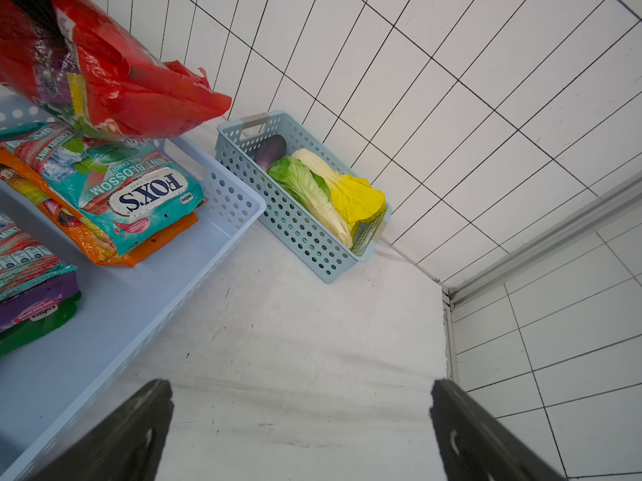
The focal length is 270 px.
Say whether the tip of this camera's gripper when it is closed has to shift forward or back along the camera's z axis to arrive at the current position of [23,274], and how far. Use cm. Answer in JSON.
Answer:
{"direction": "forward", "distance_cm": 8.9}

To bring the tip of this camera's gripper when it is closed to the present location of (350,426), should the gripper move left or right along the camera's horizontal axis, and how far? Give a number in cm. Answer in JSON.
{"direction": "right", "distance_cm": 4.2}

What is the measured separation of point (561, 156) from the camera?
0.476 m

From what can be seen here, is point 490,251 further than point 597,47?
Yes

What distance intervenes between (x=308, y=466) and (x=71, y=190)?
355mm

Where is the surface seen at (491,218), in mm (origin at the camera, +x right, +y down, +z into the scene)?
(338, -41, 565)

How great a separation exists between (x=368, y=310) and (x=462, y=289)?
317 millimetres

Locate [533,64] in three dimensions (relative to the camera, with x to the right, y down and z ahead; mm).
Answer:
(313, -243, 423)

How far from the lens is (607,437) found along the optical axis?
0.344 m

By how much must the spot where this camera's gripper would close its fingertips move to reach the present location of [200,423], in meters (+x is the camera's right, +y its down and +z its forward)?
(-0.110, 0.113, 0.154)

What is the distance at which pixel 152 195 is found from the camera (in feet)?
0.947

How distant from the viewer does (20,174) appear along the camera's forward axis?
251mm

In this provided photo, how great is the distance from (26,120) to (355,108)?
1.569 feet

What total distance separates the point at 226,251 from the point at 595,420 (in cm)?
49.0

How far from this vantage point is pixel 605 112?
1.411ft

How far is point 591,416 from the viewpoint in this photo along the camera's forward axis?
367mm

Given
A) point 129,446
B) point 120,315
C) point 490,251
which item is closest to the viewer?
point 129,446

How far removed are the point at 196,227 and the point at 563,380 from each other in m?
0.565

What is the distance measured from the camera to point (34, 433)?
0.612 feet

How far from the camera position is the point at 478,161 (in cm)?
51.6

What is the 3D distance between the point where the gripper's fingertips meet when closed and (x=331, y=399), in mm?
279

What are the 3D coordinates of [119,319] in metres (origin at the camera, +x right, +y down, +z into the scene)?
(-0.205, 0.075, 0.258)

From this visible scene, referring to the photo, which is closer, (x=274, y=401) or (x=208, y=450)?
(x=208, y=450)

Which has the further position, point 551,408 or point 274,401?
point 551,408

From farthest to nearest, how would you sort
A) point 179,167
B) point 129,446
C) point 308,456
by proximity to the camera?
point 179,167 → point 308,456 → point 129,446

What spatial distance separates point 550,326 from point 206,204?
577 mm

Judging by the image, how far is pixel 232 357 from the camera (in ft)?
0.989
